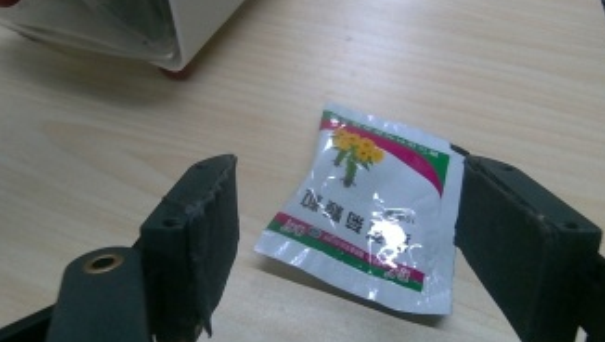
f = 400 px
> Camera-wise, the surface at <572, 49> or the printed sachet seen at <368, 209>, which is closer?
the printed sachet seen at <368, 209>
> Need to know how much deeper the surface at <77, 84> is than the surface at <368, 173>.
about 4.3 centimeters
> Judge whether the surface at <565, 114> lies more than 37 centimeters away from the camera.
no
